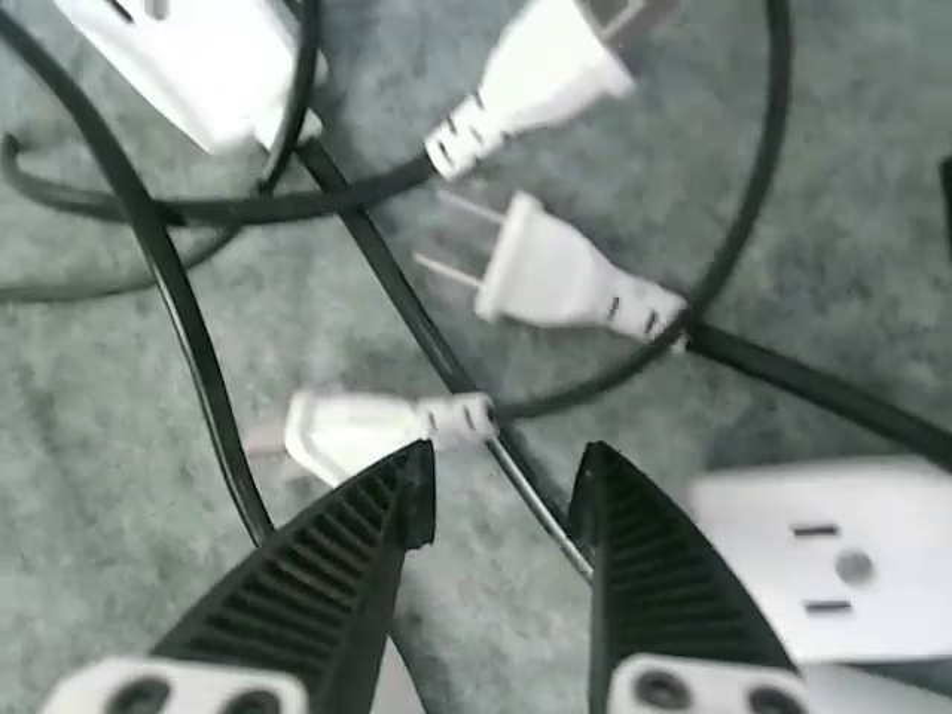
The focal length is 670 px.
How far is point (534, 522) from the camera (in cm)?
14.2
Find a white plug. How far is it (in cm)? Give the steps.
Pixel: (546, 278)
Edge pixels: (515, 319), (576, 229)
Apparent size = sqrt((576 - 515)^2 + (319 - 229)^2) = 109 px
Actual size: about 2.0 cm
Distance from the camera = focal length * actual size / apparent size = 670 * 2.0 / 109 = 12.3 cm
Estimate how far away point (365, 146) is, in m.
0.139
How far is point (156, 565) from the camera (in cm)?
16.7
